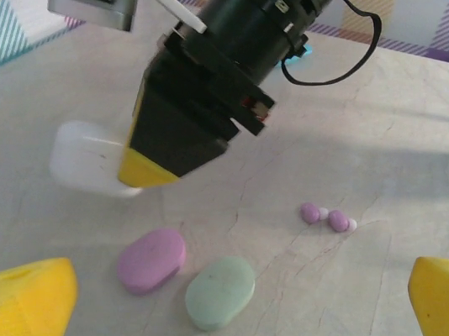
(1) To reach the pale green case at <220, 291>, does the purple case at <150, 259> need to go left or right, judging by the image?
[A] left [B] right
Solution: [B]
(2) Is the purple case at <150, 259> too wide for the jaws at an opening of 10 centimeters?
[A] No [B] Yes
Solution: [A]
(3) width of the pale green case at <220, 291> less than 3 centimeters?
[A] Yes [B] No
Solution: [B]
